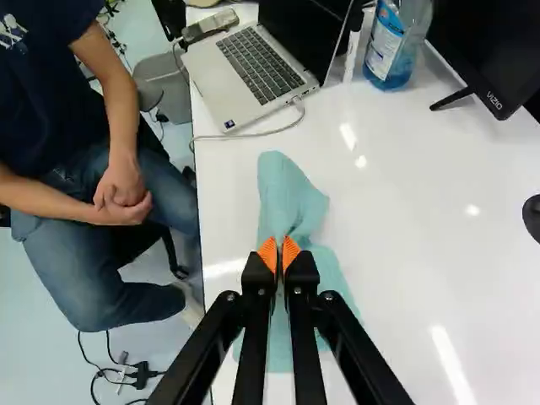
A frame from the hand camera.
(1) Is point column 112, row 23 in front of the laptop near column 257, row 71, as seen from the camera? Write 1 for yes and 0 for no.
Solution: 0
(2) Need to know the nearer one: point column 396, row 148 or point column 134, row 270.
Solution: point column 396, row 148
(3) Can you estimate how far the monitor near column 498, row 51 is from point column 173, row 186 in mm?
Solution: 742
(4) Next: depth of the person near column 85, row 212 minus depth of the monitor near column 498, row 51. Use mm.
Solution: 222
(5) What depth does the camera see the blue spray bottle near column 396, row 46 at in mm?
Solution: 321
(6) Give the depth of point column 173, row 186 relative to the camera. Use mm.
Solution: 624
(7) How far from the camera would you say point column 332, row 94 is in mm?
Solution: 406
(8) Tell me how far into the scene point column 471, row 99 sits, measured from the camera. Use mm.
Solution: 358
